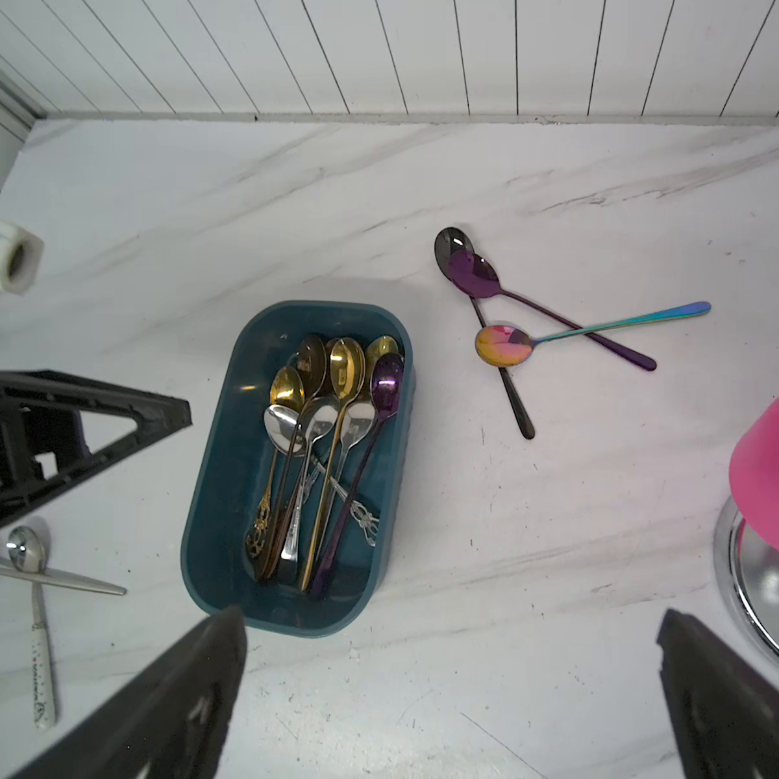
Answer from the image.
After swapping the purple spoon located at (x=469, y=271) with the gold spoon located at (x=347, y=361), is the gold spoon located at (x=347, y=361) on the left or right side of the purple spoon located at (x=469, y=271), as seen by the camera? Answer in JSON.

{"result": "right"}

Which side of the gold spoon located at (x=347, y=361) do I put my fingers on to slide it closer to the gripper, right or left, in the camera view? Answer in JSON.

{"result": "left"}

